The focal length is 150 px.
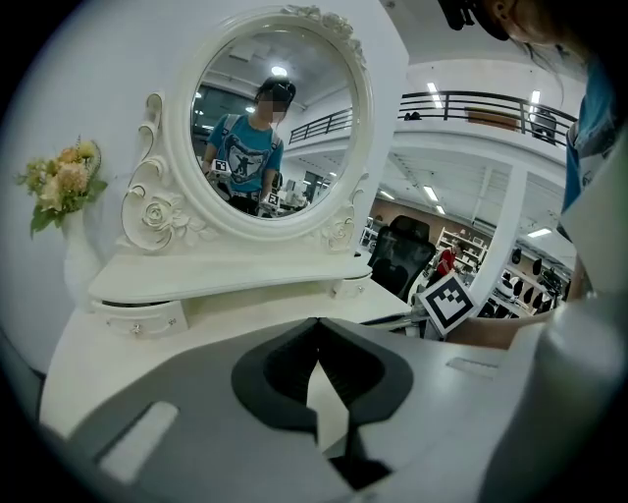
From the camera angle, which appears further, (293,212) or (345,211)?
(345,211)

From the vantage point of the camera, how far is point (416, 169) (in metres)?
2.937

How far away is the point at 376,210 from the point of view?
14.554ft

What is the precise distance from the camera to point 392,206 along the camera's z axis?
4.262 meters

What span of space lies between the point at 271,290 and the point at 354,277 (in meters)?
0.259

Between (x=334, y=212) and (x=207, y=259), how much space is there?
1.229 feet

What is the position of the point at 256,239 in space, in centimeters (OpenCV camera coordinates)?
(-14.5, -2.2, 34.9)

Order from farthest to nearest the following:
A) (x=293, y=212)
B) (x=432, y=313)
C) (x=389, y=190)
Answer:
1. (x=389, y=190)
2. (x=293, y=212)
3. (x=432, y=313)

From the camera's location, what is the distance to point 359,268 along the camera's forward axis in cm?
50.2

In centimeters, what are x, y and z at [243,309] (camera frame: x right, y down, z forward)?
(-16.7, 14.4, 31.1)

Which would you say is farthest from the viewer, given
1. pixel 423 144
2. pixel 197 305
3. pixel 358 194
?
pixel 423 144

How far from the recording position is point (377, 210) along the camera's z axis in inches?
173.79

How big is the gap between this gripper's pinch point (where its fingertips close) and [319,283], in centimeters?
39.6

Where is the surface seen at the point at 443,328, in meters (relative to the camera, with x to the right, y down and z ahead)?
(0.163, 0.104, 0.141)

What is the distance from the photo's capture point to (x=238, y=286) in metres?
0.258

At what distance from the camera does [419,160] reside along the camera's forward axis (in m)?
2.415

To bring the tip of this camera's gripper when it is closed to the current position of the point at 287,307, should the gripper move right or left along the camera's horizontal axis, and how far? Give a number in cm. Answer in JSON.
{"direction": "left", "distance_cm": 8.2}

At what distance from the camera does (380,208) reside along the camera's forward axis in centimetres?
439.5

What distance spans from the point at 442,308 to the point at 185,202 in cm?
46.4

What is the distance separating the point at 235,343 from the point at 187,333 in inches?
10.32

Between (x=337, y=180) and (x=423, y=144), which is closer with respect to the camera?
(x=337, y=180)

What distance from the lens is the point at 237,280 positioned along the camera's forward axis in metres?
0.268

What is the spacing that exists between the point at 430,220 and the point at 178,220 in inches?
227.74

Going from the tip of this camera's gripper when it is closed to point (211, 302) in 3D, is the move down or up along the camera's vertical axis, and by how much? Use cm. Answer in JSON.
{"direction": "down", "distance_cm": 7.2}

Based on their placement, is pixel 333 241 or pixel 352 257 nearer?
pixel 333 241

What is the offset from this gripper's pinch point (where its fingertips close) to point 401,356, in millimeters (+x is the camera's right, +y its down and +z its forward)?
(31, -4, -57)

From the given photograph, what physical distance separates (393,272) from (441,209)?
14.487 ft
